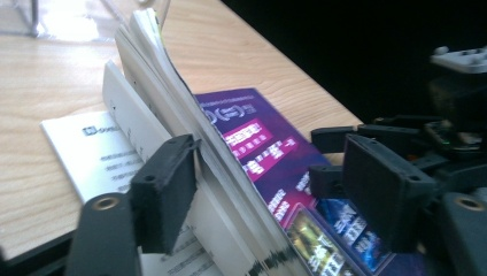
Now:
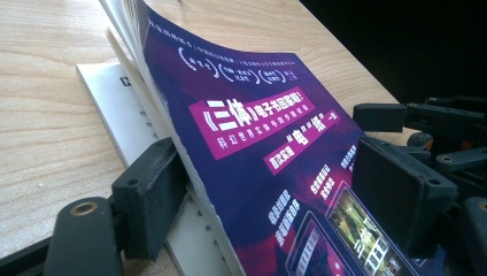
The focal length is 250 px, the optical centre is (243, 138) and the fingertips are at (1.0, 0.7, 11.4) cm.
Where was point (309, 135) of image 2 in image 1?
[266, 163]
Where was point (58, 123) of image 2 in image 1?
[22, 173]
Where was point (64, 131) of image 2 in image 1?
[28, 180]
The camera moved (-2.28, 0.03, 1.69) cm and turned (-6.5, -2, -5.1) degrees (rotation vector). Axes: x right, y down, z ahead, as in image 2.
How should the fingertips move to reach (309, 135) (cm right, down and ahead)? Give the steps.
Match in image 1: (266, 163)
Lens distortion: small
Corrected for the turn = (266, 163) rotated by (6.5, 2, 5.1) degrees = (274, 137)
Disparity in x = 274 − 309 = -35 px
Pixels from centre = 274 − 243 = 31 px
Depth = (focal length × move right − pixels from centre × move ahead) ÷ disparity = (250 × (-2.28) − 31 × 1.69) ÷ (-35) = (-570 − 52.39) ÷ (-35) = -622.39 ÷ (-35) = 17.8 cm
Right of the camera = (x − centre x) × depth ÷ focal length = (309 − 243) × 17.8 ÷ 250 = 4.7 cm
Down from the camera = (y − centre y) × depth ÷ focal length = (135 − 138) × 17.8 ÷ 250 = -0.2 cm
Offset = (right, down, depth) − fingertips = (4.7, -0.2, 17.8) − (1.0, 0.7, 11.4) = (3.7, -0.9, 6.4) cm
Would the fingertips close on that exact spot? no
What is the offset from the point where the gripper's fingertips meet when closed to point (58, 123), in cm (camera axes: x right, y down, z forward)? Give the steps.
Match in image 1: (22, 173)
Lens distortion: small
Corrected for the turn = (22, 173) rotated by (6.5, 2, 5.1) degrees = (37, 125)
Disparity in x = 37 − 58 = -21 px
Pixels from centre = 37 − 243 = -206 px
Depth = (focal length × move right − pixels from centre × move ahead) ÷ disparity = (250 × (-2.28) − (-206) × 1.69) ÷ (-21) = (-570 − (-348.14)) ÷ (-21) = -221.86 ÷ (-21) = 10.6 cm
Right of the camera ≈ -8.0 cm
Down from the camera ≈ -0.6 cm
Offset = (right, down, depth) − fingertips = (-8.0, -0.6, 10.6) − (1.0, 0.7, 11.4) = (-9.0, -1.3, -0.8) cm
Would the fingertips close on that exact spot? no
